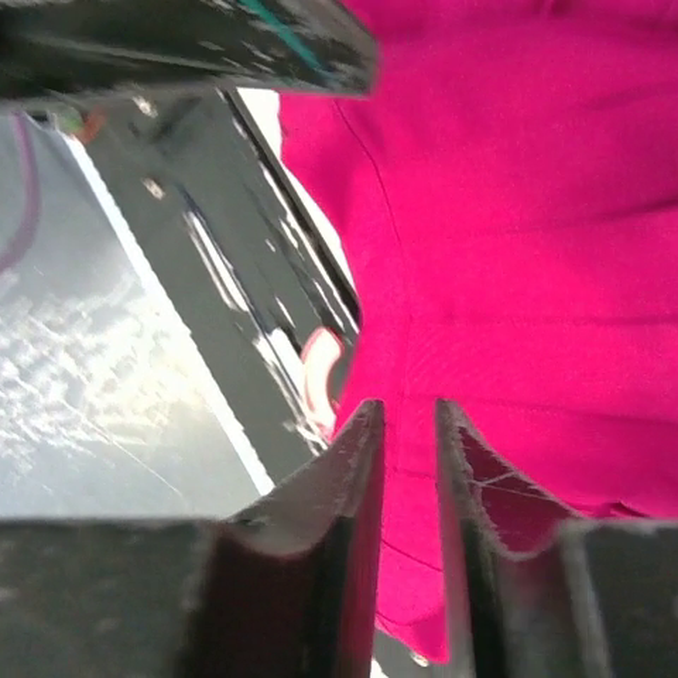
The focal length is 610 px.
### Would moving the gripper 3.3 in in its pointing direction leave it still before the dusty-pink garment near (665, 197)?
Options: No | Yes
Yes

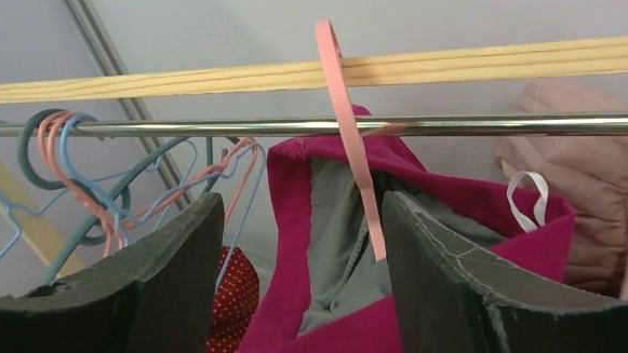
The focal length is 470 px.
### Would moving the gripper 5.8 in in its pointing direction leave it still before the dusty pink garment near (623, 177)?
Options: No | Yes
No

